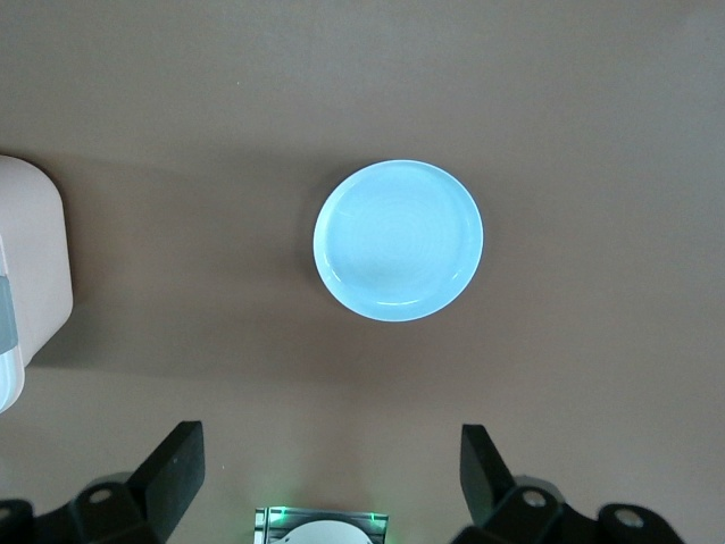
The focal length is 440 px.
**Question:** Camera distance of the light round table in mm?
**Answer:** I'd need a view that shows the light round table, and this one doesn't.

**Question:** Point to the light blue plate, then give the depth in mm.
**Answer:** (399, 239), 490 millimeters

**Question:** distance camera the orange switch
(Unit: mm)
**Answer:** I can't see the orange switch here.

